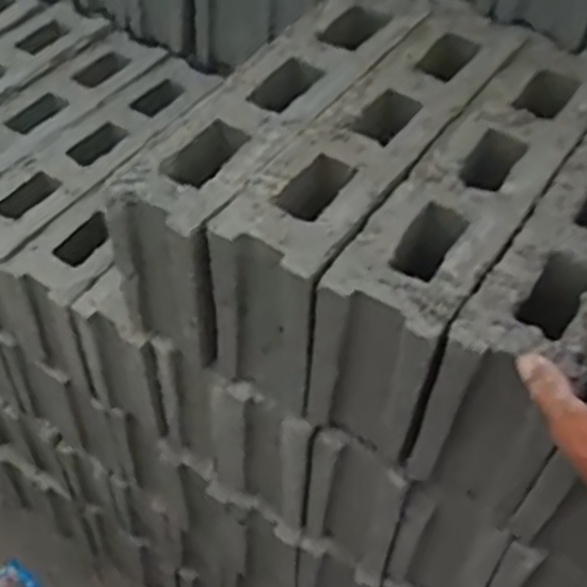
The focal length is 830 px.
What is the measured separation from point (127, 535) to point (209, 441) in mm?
465

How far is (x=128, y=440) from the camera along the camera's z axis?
104.8 centimetres

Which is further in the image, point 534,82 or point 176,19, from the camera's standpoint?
point 176,19

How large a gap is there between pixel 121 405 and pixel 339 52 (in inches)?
18.75

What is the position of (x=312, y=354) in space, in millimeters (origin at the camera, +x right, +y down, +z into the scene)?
(15, 51, 683)

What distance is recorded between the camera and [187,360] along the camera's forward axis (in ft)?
2.635

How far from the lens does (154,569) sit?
135.8cm

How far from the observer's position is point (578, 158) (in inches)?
28.46

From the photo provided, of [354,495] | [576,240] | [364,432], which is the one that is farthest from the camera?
[354,495]

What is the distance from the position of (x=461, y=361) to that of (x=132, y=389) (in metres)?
0.463

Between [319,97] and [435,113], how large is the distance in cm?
11.1

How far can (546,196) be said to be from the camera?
683mm

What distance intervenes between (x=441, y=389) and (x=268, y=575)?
50.9 centimetres

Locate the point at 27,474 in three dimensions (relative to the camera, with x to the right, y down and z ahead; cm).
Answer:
(-46.0, 31.3, 140.4)

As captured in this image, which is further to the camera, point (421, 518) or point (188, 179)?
point (421, 518)

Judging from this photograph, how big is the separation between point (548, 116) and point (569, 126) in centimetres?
2.5

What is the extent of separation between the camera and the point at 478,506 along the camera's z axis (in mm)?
723

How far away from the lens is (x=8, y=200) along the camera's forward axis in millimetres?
937

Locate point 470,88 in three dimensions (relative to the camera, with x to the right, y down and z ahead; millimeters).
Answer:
(158, -184, 764)

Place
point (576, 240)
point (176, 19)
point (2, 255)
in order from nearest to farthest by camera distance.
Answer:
point (576, 240) → point (2, 255) → point (176, 19)

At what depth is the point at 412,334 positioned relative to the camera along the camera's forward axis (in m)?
0.598

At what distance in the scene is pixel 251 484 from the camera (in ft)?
2.961

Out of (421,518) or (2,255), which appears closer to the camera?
(421,518)
